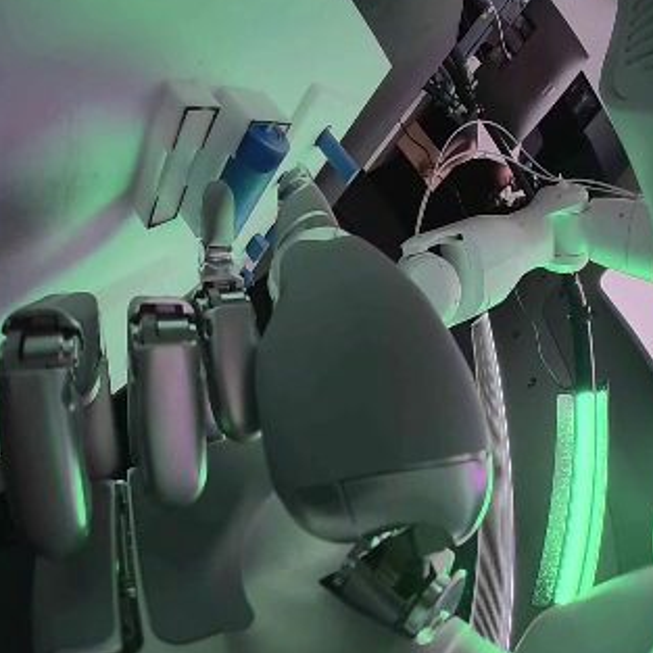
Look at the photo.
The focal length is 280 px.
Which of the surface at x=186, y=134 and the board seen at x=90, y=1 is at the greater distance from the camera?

the surface at x=186, y=134

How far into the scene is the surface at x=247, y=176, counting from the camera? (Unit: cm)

11.8 cm

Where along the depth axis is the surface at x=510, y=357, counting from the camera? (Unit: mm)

2521 mm

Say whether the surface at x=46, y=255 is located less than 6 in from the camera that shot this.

yes

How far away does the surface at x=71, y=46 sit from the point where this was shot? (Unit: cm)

3.6 cm

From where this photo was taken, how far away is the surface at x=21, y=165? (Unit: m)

0.043 m

